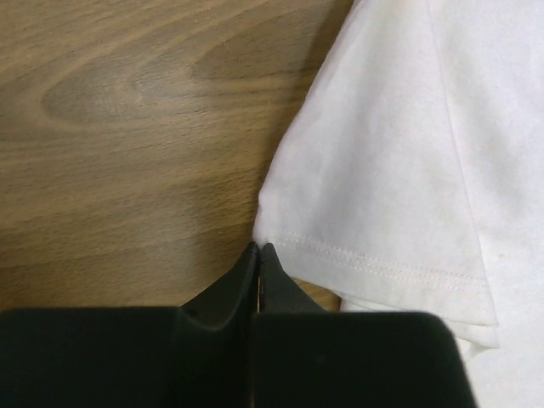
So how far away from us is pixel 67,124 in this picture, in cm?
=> around 13 centimetres
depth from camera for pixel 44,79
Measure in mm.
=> around 121 millimetres
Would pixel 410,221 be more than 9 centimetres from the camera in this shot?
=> yes
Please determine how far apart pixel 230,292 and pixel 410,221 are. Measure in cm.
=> around 10 centimetres
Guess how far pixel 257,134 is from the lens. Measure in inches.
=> around 5 inches
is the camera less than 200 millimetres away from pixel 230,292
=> yes
